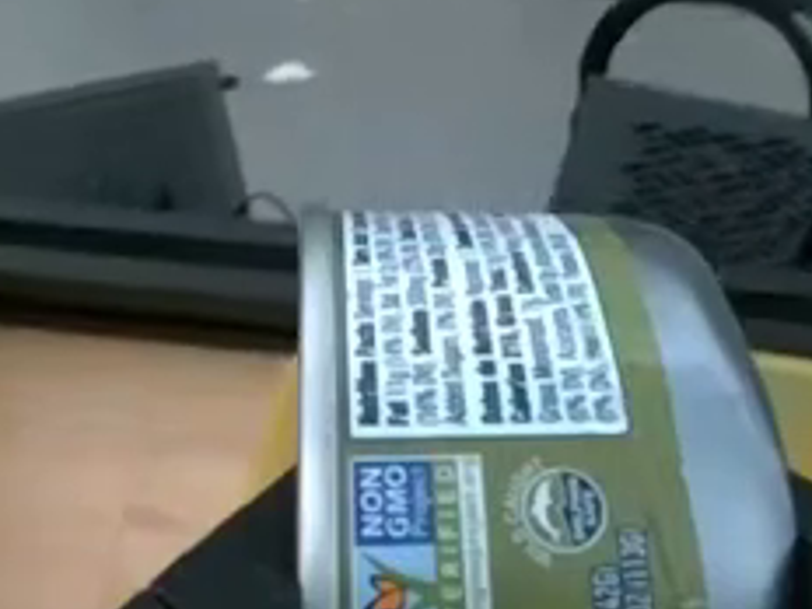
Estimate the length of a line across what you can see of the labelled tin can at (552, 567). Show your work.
True size ≈ 3.5 cm
Edge pixels: (299, 567), (785, 567)
Size in the image = 785 − 299 = 486 px
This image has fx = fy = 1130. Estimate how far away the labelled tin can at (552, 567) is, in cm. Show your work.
Distance from the camera = focal length × true size / size in the image = 1130 × 3.5 / 486 = 8.1 cm
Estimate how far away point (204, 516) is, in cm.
22.8
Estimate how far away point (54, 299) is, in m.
0.254
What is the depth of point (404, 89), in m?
1.427
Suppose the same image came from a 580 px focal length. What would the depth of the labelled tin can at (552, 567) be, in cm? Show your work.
Distance from the camera = focal length × true size / size in the image = 580 × 3.5 / 486 = 4.2 cm
